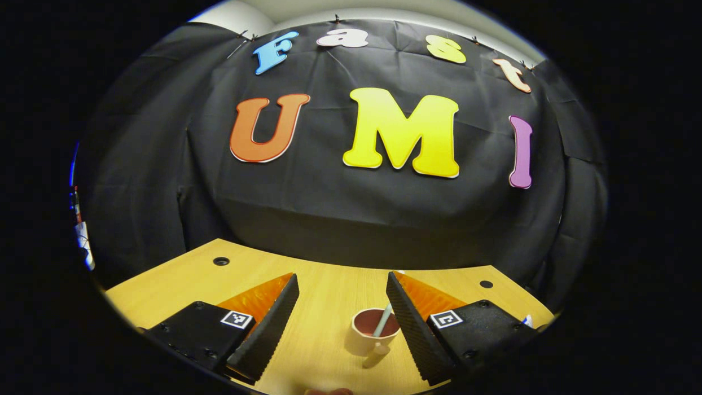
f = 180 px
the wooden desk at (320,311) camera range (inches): 12.2
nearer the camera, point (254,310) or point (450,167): point (254,310)
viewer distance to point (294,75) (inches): 22.7
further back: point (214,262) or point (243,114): point (243,114)
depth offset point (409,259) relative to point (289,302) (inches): 17.5
